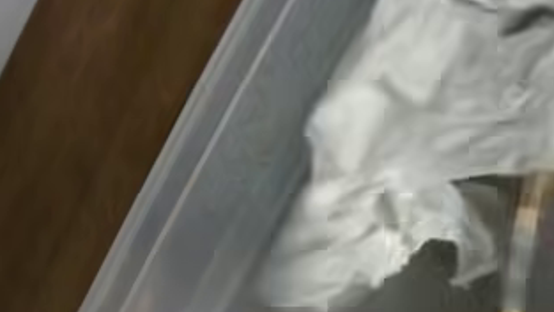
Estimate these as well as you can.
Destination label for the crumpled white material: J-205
Question: How far away from the viewer does the spot at [491, 85] sit in centimeters?
Answer: 21.2

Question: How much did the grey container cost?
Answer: Can't tell from the photo.

Question: Let me know the depth of point [383, 85]. Use centimeters.
Answer: 22.1

Question: Is the gap between the camera and point [245, 270] smaller than 40 centimetres? Return a boolean.
Answer: true

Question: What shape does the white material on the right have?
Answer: It has an irregular, crumpled shape with folds and ragged edges.

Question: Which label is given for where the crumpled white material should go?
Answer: The crumpled white material should go to J-205.

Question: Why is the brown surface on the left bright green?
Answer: It isn't green; the surface on the left is dark brown.

